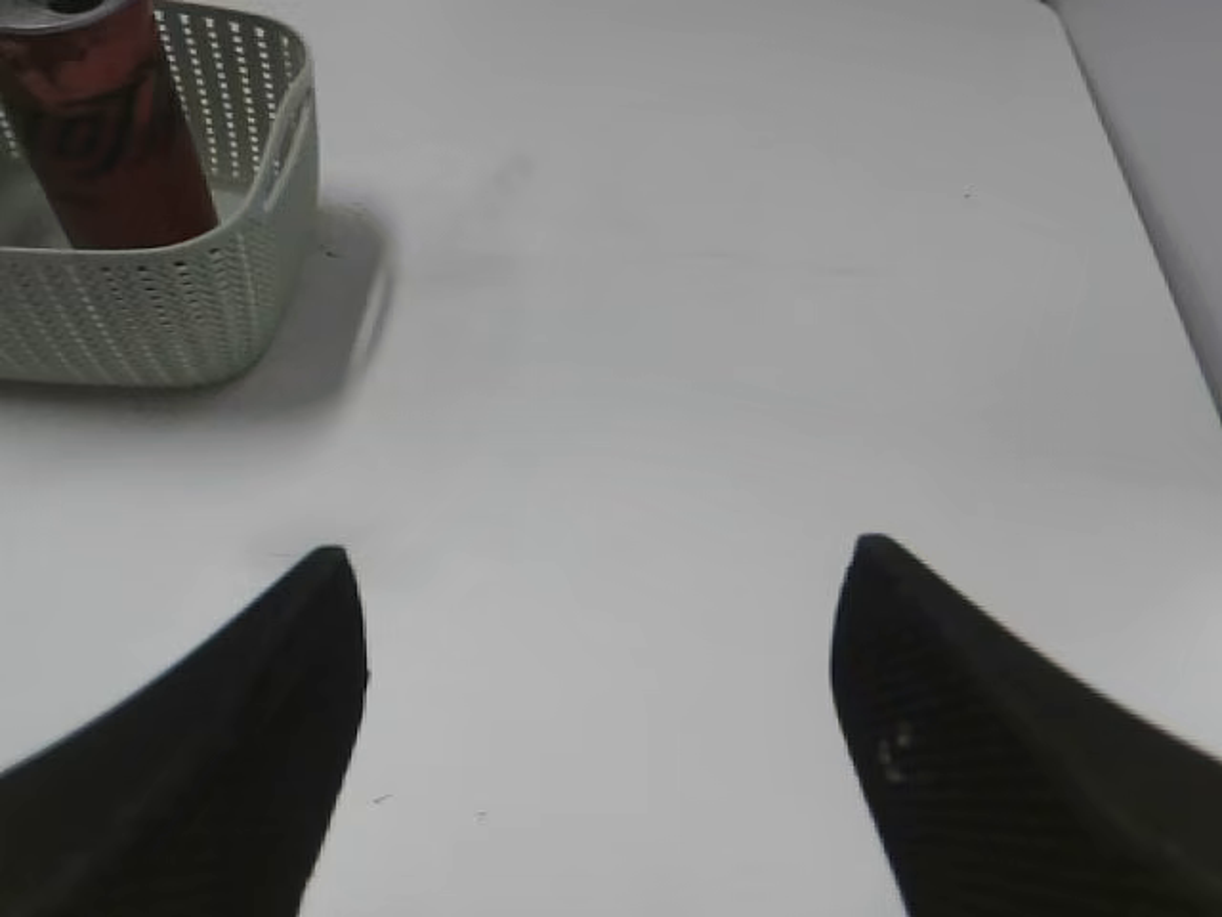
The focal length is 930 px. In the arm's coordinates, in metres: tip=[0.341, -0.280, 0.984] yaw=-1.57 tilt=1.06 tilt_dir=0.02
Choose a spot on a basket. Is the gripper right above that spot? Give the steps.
Basket: pixel (184, 314)
Where the gripper would land: (623, 898)
Error right in the picture ≈ -0.152 m
Error up in the picture ≈ 0.184 m
Picture right, in the arm's axes = (cos(yaw), sin(yaw)) = (cos(-1.57), sin(-1.57)) = (0.001, -1.000)
Picture up, in the arm's axes = (-sin(yaw), cos(yaw)) = (1.000, 0.001)
Move = error right × picture right + error up × picture up = -0.152 × (0.001, -1.000) + 0.184 × (1.000, 0.001) = (0.184, 0.152) m
Goal = tip + move = (0.341, -0.280) + (0.184, 0.152) = (0.525, -0.128) m
Length of the move = √(0.184² + 0.152²) = 0.239 m
Lined up (within 0.02 m)? 0.239 ≥ 0.02, so no
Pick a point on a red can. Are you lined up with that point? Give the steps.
Red can: pixel (86, 86)
Where the gripper would land: (623, 898)
Error right in the picture ≈ -0.168 m
Error up in the picture ≈ 0.223 m
Picture right, in the arm's axes = (cos(yaw), sin(yaw)) = (cos(-1.57), sin(-1.57)) = (0.001, -1.000)
Picture up, in the arm's axes = (-sin(yaw), cos(yaw)) = (1.000, 0.001)
Move = error right × picture right + error up × picture up = -0.168 × (0.001, -1.000) + 0.223 × (1.000, 0.001) = (0.223, 0.168) m
Goal = tip + move = (0.341, -0.280) + (0.223, 0.168) = (0.564, -0.112) m
Length of the move = √(0.223² + 0.168²) = 0.279 m
Lined up (within 0.02 m)? 0.279 ≥ 0.02, so no
